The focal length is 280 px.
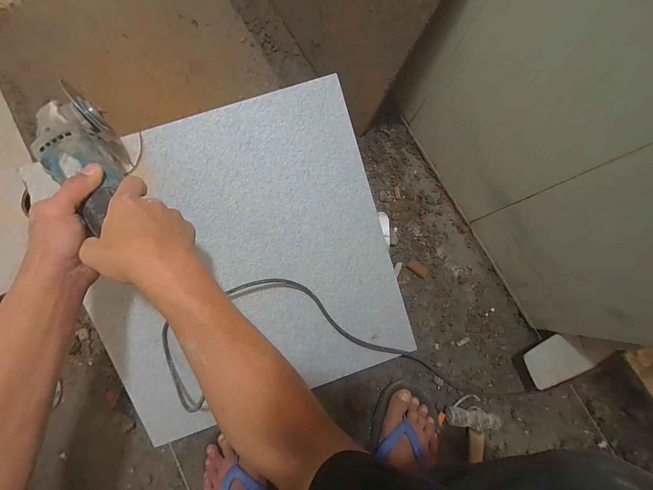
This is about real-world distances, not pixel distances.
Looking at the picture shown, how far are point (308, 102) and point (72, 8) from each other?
0.600 meters

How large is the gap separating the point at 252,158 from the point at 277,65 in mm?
322

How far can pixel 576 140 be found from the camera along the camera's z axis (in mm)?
366

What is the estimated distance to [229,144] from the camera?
43.4cm

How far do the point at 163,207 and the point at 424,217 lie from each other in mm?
482

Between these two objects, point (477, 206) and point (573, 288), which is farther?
point (477, 206)

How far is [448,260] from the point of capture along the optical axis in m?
0.587

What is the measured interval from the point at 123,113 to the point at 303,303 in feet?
1.660

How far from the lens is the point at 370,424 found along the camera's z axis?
51.3 centimetres

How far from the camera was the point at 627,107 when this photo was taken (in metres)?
0.320

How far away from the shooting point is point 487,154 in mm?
518

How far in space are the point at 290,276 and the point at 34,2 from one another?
2.673 feet

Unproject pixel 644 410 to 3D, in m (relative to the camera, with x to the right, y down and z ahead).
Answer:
(0.569, 0.295, 0.495)

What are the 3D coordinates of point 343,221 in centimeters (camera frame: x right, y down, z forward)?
(3.0, -4.0, 47.0)

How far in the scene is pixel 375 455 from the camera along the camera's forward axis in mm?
491

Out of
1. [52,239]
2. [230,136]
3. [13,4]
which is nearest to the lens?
[52,239]

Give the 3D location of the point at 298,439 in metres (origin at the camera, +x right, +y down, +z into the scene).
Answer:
(-0.025, 0.178, 0.253)

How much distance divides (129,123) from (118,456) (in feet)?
1.984

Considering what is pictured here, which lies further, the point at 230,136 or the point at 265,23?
the point at 265,23

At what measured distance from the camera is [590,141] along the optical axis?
347 mm

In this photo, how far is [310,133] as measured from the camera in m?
0.445

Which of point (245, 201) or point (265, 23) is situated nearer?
point (245, 201)

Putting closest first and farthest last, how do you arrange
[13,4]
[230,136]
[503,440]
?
[230,136], [503,440], [13,4]
